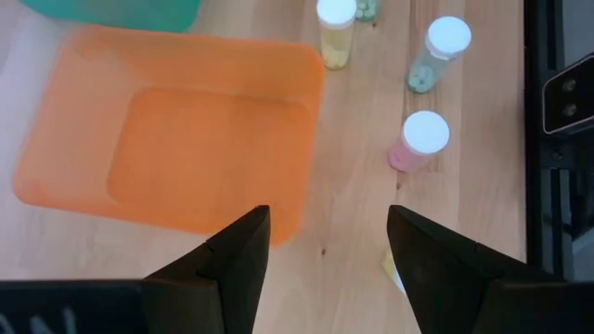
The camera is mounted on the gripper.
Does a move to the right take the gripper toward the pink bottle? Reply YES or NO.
YES.
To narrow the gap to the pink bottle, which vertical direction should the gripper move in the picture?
Up.
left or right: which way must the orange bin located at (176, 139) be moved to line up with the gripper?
Right.
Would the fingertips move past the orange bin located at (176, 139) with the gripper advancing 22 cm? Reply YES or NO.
YES.
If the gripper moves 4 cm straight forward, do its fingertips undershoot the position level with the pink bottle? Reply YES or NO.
YES.
